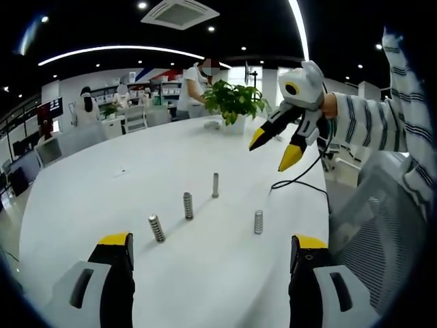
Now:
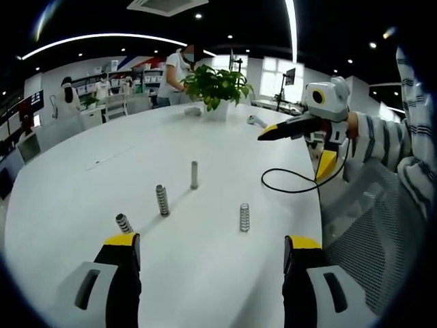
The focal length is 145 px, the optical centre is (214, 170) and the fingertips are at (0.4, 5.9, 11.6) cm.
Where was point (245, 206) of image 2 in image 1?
[259, 213]
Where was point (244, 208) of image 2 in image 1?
[259, 214]
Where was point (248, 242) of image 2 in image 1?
[261, 245]
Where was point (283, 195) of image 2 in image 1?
[295, 203]
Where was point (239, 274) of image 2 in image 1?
[251, 272]
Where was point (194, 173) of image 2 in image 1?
[216, 184]
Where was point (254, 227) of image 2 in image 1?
[266, 231]
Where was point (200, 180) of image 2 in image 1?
[220, 189]
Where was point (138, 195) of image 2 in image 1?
[163, 203]
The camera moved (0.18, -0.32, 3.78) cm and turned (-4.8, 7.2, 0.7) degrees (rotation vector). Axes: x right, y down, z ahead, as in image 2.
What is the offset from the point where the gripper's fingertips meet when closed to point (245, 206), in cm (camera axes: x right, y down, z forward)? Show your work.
In image 1: (259, 213)
Lens distortion: small
With the camera's turn undone = (259, 213) rotated by (4.8, -7.2, -0.7) degrees = (239, 199)
Parallax in y = 199 − 206 = -7 px, too small to triangulate
Depth ≈ 24.2 cm
Right of the camera ≈ 5.3 cm
Down from the camera ≈ 6.4 cm
Offset = (right, down, depth) − fingertips = (5.3, 6.4, 24.2) − (0.4, 5.9, 11.6) = (4.9, 0.5, 12.6) cm
Would the fingertips close on that exact spot? no
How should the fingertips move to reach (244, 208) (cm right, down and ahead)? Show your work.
In image 1: (259, 214)
Lens distortion: small
With the camera's turn undone = (259, 214) rotated by (4.8, -7.2, -0.7) degrees = (239, 200)
Parallax in y = 200 − 208 = -8 px, too small to triangulate
Depth ≈ 23.8 cm
Right of the camera ≈ 5.2 cm
Down from the camera ≈ 6.6 cm
Offset = (right, down, depth) − fingertips = (5.2, 6.6, 23.8) − (0.4, 5.9, 11.6) = (4.8, 0.7, 12.2) cm
Would the fingertips close on that exact spot? no
